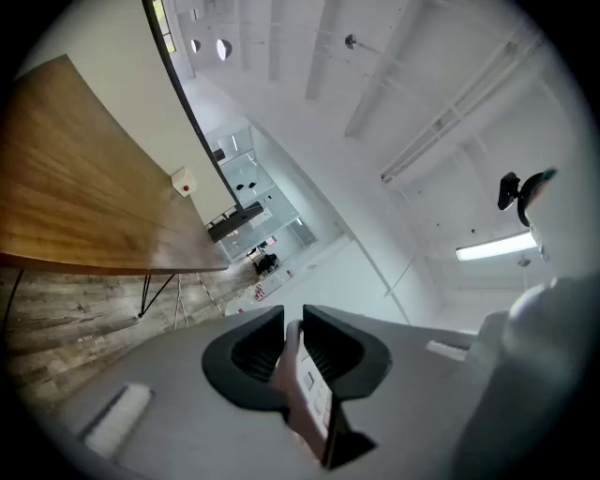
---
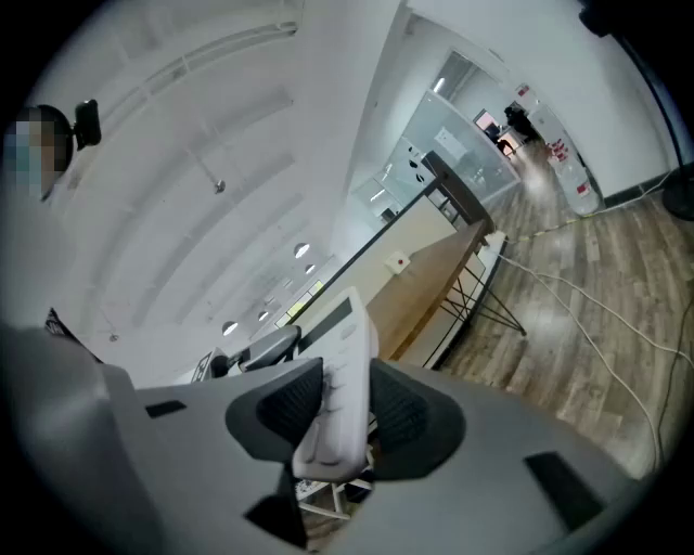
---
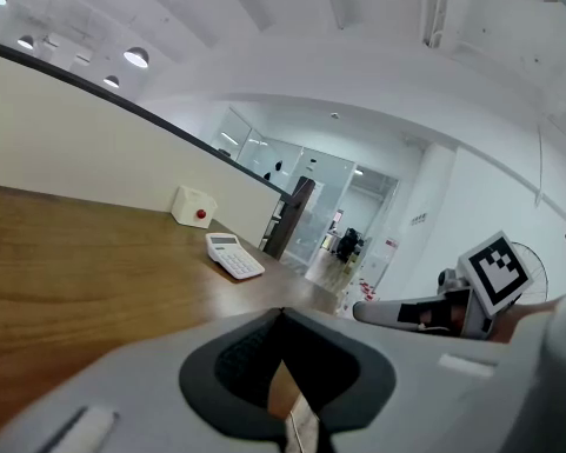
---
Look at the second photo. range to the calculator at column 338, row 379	0.3 ft
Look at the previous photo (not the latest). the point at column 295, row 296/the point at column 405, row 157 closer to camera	the point at column 405, row 157
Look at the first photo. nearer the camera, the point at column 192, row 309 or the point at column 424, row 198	the point at column 192, row 309
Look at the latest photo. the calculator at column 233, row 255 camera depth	1.4 ft
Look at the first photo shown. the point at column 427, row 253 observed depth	6.8 ft
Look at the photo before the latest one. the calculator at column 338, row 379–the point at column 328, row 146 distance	10.1 ft
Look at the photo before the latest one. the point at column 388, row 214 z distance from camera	9.1 ft
